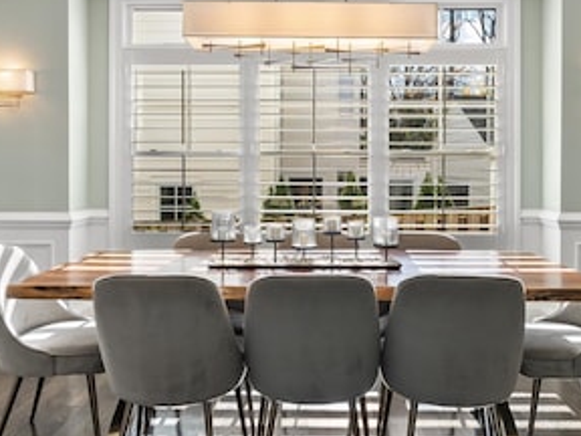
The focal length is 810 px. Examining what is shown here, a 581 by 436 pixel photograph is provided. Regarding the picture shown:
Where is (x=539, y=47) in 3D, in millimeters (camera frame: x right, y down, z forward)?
(1839, -1259, 5897)

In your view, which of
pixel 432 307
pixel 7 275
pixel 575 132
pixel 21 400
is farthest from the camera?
pixel 575 132

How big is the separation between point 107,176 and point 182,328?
11.3ft

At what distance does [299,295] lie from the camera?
285cm

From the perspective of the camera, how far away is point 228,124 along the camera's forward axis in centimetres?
606

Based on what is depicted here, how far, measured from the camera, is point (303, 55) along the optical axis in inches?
236

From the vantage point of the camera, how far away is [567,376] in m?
3.23

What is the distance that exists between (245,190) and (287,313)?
3.27 meters

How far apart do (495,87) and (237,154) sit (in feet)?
6.52

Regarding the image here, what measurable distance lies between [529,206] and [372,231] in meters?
2.47

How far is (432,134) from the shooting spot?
599 cm

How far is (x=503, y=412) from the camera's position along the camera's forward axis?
3.26 m

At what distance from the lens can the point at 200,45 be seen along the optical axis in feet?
12.6

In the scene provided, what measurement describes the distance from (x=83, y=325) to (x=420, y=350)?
5.39 ft

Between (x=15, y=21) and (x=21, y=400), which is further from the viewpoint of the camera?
(x=15, y=21)

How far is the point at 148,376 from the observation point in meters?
2.96

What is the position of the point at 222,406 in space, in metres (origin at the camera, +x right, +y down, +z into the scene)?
(-0.35, 0.97, 4.25)

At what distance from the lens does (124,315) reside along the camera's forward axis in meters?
2.89

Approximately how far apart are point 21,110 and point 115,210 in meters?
1.02

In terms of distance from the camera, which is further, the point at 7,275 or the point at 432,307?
the point at 7,275

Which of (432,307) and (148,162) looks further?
(148,162)

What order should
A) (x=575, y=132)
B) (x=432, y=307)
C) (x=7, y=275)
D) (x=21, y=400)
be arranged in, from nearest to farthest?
(x=432, y=307) → (x=7, y=275) → (x=21, y=400) → (x=575, y=132)

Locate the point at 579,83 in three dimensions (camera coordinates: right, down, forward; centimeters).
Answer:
(199, -92, 548)
